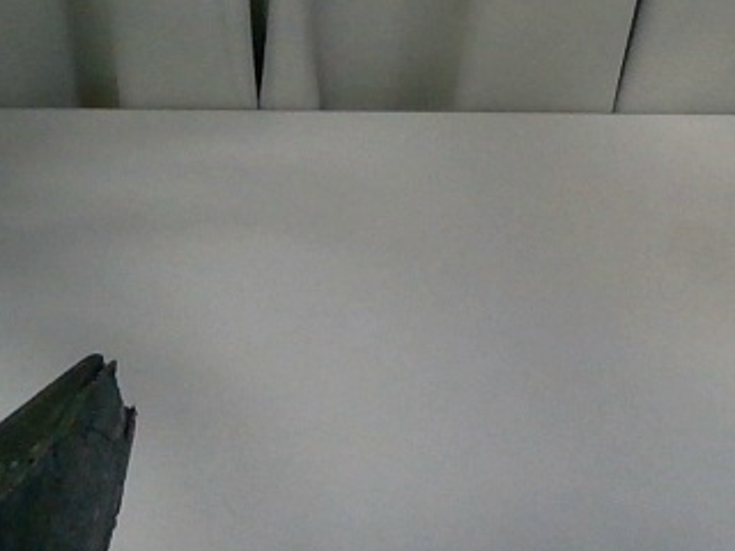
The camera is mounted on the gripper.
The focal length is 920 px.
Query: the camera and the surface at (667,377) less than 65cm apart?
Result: yes
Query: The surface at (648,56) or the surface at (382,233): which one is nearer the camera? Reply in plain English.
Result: The surface at (382,233), I think.
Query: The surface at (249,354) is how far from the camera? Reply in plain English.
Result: I'd say 37.2cm.
